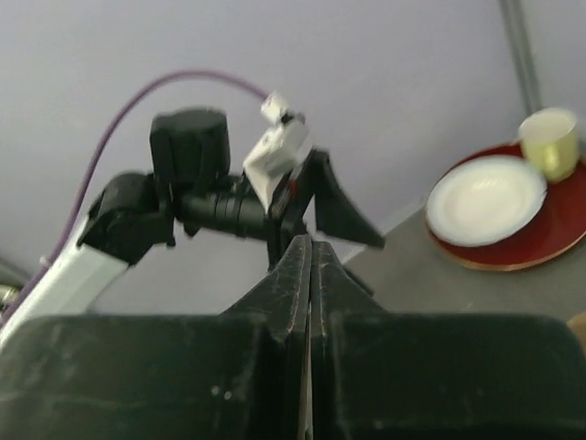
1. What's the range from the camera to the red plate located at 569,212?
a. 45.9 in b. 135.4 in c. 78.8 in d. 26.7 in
d
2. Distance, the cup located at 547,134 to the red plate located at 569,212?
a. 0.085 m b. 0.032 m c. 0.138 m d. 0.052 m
c
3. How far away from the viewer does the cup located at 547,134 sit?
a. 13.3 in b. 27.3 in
b
